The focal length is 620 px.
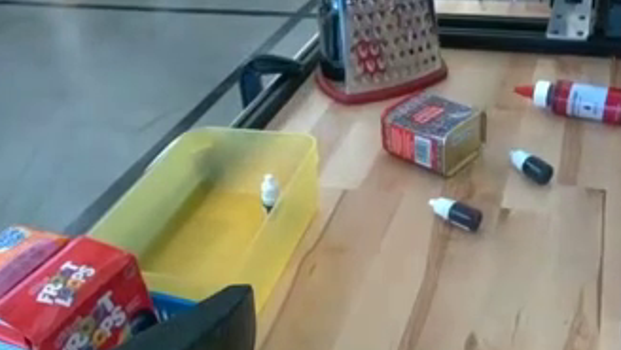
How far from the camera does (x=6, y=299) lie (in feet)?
1.06

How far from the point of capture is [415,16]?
60.6 cm

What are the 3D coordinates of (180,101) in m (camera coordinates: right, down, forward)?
(-0.451, -0.258, 2.259)

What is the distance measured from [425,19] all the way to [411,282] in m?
0.30

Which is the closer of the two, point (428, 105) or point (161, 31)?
point (428, 105)

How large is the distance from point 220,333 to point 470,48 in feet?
1.99

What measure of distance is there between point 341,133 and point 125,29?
2.47 m

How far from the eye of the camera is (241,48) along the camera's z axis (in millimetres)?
2510

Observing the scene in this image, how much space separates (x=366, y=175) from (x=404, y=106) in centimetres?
7.1

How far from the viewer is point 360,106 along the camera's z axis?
59.7 centimetres

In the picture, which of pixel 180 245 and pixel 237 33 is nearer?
pixel 180 245

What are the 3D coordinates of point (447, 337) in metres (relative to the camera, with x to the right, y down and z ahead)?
(0.087, 0.103, 0.374)

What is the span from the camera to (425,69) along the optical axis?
622 mm

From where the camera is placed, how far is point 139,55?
102.06 inches

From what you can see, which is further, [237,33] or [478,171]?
[237,33]

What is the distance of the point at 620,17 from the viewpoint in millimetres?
592

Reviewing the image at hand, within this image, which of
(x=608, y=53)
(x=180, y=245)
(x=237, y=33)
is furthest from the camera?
(x=237, y=33)

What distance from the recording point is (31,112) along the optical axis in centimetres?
236.1

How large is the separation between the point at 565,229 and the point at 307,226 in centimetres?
19.3

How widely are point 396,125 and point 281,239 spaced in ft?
0.47

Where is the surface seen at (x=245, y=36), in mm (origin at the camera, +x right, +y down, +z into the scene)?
(-258, -562, 2594)

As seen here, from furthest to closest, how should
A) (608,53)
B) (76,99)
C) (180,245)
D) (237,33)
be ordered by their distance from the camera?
(237,33)
(76,99)
(608,53)
(180,245)

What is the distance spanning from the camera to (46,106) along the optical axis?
2382 millimetres
